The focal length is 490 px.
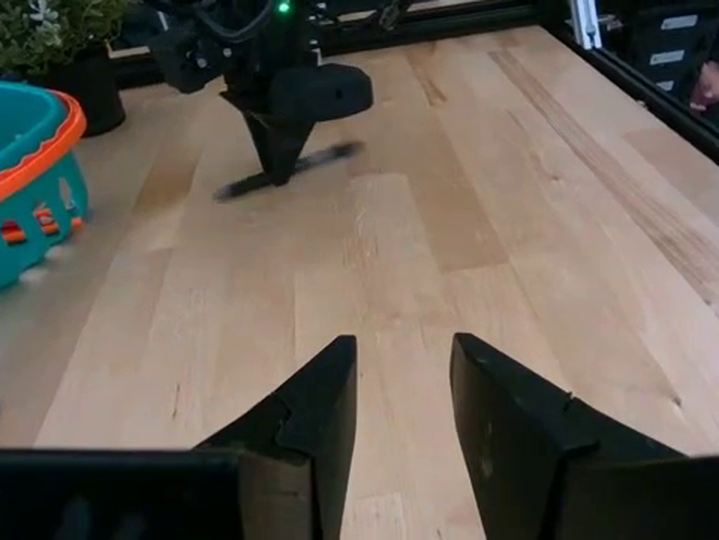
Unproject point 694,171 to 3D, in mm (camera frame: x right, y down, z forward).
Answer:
(254, -74, 365)

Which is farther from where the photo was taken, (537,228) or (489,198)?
(489,198)

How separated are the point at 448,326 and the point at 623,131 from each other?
0.272 m

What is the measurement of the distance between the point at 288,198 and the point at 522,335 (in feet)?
0.723

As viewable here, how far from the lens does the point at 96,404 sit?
270 mm

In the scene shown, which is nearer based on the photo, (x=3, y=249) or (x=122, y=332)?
(x=122, y=332)

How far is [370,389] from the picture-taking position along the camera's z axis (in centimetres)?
25.6

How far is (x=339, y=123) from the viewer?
1.614ft

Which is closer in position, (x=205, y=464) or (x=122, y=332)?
(x=205, y=464)

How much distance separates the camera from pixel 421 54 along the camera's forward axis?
0.608m

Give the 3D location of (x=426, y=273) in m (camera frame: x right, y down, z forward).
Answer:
(0.043, 0.003, 0.317)

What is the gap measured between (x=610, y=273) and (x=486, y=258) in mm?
75

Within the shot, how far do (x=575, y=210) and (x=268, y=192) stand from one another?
0.241 meters

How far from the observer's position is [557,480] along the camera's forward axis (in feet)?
0.199

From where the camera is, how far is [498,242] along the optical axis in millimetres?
331

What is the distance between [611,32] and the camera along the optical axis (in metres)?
0.654

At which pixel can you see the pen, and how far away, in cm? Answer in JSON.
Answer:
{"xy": [327, 156], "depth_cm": 44.5}

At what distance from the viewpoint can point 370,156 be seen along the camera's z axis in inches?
17.19
